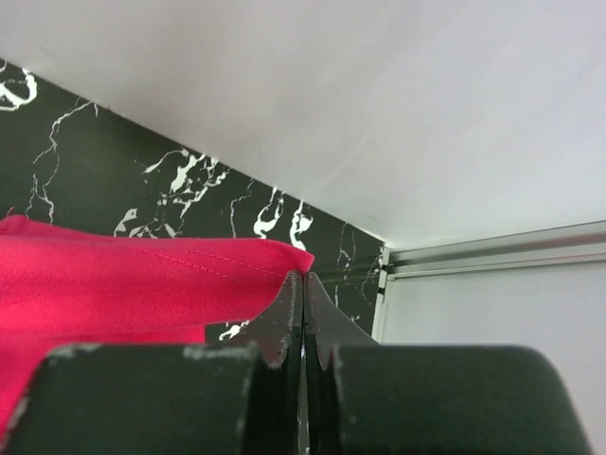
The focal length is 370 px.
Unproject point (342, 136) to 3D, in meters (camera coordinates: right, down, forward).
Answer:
(0.026, -0.068, 0.269)

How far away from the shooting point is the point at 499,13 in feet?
0.52

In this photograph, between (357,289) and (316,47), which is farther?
(357,289)

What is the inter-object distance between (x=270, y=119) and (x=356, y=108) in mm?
66

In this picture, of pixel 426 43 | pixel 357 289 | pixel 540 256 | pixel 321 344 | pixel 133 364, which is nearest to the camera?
pixel 133 364

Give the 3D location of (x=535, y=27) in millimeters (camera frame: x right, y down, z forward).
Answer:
(100, -89, 160)

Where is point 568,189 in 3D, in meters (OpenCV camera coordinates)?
(0.192, -0.031, 0.269)

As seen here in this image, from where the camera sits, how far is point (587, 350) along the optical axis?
0.977 feet

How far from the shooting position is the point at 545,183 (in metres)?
0.27

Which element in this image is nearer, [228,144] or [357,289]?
[228,144]

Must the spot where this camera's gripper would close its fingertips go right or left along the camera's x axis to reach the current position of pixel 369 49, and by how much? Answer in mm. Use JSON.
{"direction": "right", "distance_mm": 34}

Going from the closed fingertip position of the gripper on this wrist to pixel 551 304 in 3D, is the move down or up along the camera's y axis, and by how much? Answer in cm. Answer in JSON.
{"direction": "down", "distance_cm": 4.6}

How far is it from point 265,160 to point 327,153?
61mm

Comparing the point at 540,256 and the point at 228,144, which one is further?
the point at 540,256

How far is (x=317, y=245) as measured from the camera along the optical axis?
1.287ft

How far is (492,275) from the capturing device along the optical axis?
15.13 inches

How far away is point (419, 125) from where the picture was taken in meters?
0.24

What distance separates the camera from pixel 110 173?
0.29 m

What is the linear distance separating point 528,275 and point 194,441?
1.298 ft

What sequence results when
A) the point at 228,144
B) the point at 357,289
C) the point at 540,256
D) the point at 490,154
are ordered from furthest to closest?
the point at 357,289
the point at 540,256
the point at 228,144
the point at 490,154

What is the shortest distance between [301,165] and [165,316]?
7.44 inches

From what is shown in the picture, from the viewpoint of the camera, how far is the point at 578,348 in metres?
0.30

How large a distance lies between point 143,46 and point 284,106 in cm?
9.3

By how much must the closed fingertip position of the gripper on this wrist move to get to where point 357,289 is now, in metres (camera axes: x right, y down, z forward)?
(0.058, 0.045, 0.265)

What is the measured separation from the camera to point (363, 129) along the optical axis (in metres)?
0.26

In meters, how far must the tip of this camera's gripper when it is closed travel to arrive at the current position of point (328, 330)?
0.06

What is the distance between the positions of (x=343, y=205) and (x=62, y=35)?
0.858ft
